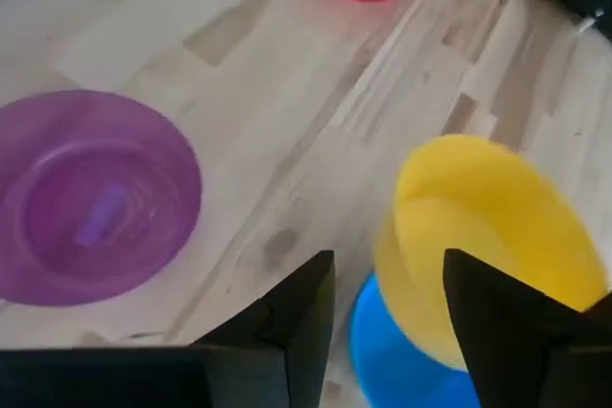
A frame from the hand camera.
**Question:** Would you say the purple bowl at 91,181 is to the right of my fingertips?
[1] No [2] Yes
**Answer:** [1] No

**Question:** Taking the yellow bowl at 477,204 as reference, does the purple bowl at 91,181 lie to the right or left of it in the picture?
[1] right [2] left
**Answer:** [2] left

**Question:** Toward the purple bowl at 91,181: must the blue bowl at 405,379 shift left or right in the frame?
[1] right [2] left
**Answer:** [2] left

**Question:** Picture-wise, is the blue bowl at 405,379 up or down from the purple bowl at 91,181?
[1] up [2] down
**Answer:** [2] down

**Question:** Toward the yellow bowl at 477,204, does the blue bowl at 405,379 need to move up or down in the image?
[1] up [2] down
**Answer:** [1] up

